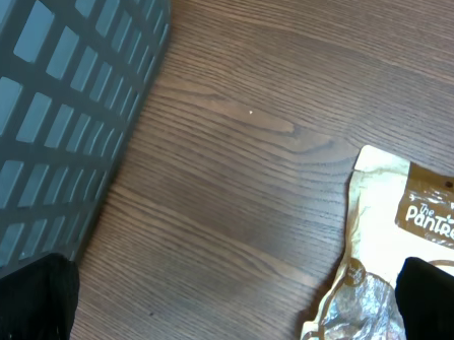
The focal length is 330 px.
Q1. Which direction, right or left, would a camera pan that heads toward the snack bag seen at (438, 218)?
A1. right

Q2. Measuring sideways from the grey lattice basket seen at (37, 47), which edge of the frame, left or right, could a ruler reach in the shortest distance?
A2. left

